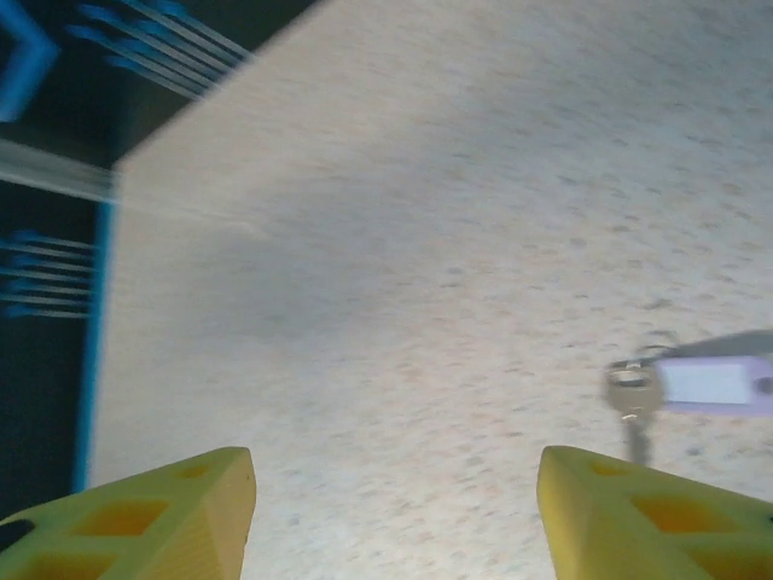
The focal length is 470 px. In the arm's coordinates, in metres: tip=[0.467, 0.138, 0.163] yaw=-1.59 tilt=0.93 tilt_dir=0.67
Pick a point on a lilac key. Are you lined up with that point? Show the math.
Lilac key: pixel (715, 386)
Where the gripper would land if lowered vertically: (620, 426)
Gap right in the image ≈ 0.038 m
Gap up in the image ≈ 0.017 m
Image right, in the arm's axes = (cos(yaw), sin(yaw)) = (cos(-1.59), sin(-1.59)) = (-0.019, -1.000)
Image up, in the arm's axes = (-sin(yaw), cos(yaw)) = (1.000, -0.019)
Move = gap right × image right + gap up × image up = 0.038 × (-0.019, -1.000) + 0.017 × (1.000, -0.019) = (0.016, -0.038) m
Goal = tip + move = (0.467, 0.138) + (0.016, -0.038) = (0.483, 0.100) m
Distance to move = √(0.016² + (-0.038)²) = 0.041 m
Lined up (within 0.02 m)? 0.041 ≥ 0.02, so no
